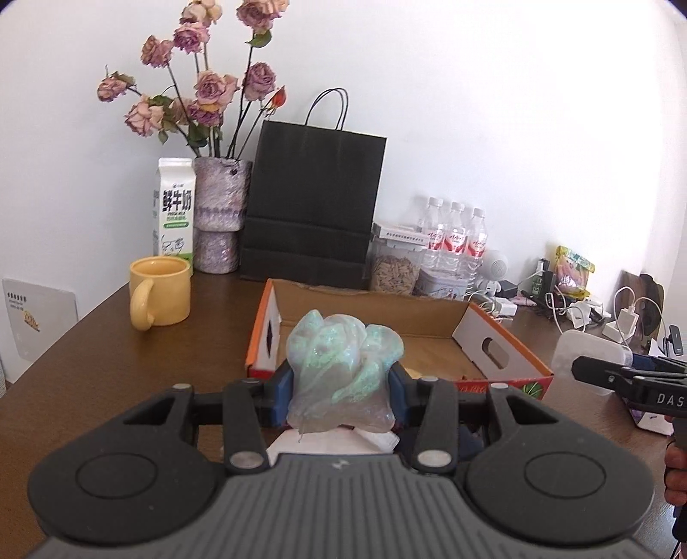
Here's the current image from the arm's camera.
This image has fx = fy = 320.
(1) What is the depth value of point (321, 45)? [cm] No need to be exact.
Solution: 60
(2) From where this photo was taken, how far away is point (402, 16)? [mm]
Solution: 584
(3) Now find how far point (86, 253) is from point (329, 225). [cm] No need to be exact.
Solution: 70
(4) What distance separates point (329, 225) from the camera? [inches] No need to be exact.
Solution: 25
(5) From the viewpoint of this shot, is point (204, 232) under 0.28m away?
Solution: nope
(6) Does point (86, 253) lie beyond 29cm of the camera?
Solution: yep
